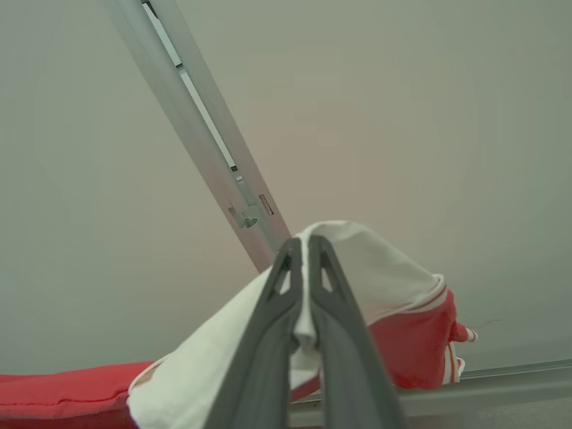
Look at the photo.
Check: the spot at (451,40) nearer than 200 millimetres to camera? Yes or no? No
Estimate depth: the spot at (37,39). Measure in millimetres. Roughly 431 millimetres.
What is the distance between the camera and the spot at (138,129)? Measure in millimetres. The camera is 462 millimetres from the spot at (138,129).
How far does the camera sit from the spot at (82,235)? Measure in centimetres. That's 56.8 centimetres.
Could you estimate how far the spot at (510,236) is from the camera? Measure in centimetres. The depth is 43.6 centimetres.
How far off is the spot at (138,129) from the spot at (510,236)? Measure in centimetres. The distance is about 49.2 centimetres.
